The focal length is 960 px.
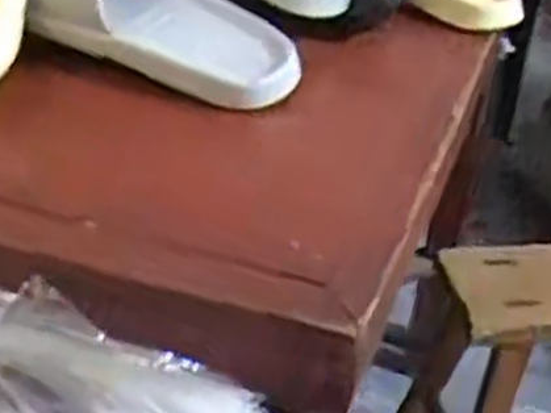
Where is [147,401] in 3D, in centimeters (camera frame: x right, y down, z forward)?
(-7.0, 10.8, 53.7)

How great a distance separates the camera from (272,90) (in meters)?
0.715

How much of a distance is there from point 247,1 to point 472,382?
80.4 centimetres

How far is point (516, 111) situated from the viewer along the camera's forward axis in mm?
1870

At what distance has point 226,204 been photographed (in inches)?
35.35

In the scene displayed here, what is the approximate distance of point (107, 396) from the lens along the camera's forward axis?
21.40 inches

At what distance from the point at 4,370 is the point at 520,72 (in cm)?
146.1

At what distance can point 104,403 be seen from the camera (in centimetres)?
54.0

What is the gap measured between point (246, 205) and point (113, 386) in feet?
1.215

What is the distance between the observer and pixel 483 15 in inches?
33.11

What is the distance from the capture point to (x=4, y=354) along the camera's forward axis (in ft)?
1.871

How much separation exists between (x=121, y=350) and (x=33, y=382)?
0.056m

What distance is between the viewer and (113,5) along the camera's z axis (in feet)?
2.489

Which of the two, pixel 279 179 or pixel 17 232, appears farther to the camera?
pixel 279 179

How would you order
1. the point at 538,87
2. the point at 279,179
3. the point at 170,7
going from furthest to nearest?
the point at 538,87
the point at 279,179
the point at 170,7

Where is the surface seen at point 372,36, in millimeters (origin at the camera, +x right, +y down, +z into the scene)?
(83, -146, 817)

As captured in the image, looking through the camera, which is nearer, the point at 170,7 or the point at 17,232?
the point at 17,232

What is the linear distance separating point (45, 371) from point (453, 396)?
94.7 centimetres

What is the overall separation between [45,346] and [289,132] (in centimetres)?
34.9

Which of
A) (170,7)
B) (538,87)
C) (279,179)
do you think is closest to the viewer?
(170,7)

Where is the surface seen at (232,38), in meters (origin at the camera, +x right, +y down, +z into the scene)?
(-0.033, -0.130, 0.747)

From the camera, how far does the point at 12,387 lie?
0.554 m

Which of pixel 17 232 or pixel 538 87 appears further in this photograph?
pixel 538 87
